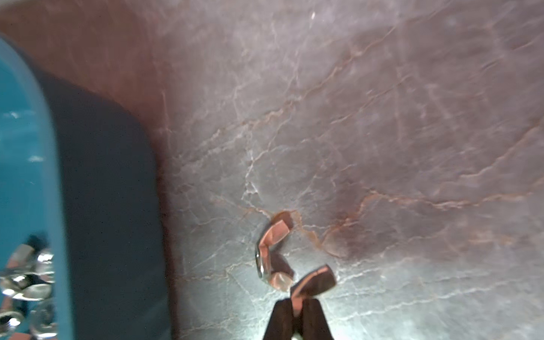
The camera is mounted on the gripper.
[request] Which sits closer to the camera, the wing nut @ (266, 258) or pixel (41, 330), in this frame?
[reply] The wing nut @ (266, 258) is closer to the camera.
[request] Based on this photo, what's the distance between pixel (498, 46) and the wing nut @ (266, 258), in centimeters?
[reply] Roughly 14.6 centimeters.
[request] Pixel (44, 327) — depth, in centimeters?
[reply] It's roughly 15.3 centimeters from the lens.
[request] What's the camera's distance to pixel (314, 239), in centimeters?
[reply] About 12.8 centimeters from the camera.
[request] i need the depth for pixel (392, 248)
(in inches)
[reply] Depth: 4.7 inches.
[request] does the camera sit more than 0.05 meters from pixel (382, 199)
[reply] yes
